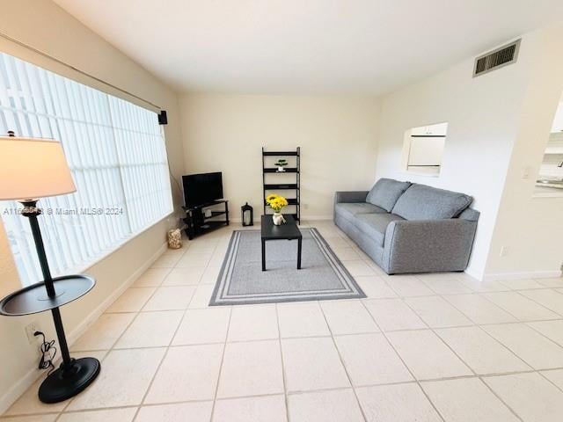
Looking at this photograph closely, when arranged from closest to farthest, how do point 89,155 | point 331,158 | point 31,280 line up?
point 31,280
point 89,155
point 331,158

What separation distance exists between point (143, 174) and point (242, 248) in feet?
5.32

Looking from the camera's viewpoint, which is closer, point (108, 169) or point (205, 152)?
point (108, 169)

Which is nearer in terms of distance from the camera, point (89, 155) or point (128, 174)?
point (89, 155)

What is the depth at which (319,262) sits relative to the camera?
9.66ft

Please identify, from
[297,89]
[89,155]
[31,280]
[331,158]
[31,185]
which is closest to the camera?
[31,185]

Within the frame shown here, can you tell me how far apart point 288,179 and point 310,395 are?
377 centimetres

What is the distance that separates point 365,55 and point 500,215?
2172 mm

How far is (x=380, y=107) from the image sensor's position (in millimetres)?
4559

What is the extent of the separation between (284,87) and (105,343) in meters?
3.87

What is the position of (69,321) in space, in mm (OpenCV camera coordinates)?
(-1527, 797, 1660)

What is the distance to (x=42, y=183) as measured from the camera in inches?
40.7

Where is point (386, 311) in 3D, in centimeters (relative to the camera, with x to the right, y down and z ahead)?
(92, 88, 202)

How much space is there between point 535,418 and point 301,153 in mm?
4162

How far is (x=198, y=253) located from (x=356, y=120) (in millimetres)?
3814

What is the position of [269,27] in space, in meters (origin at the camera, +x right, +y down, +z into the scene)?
(-0.10, -1.54, 1.94)

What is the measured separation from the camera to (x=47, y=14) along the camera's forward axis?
60.7 inches

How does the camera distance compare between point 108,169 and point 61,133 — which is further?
point 108,169

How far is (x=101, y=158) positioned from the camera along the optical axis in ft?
6.93

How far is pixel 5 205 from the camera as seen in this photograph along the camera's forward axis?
4.23 feet

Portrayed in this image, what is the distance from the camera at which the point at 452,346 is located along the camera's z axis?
1.65 meters

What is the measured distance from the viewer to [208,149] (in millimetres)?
4410

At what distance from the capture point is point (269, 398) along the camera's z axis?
129 centimetres
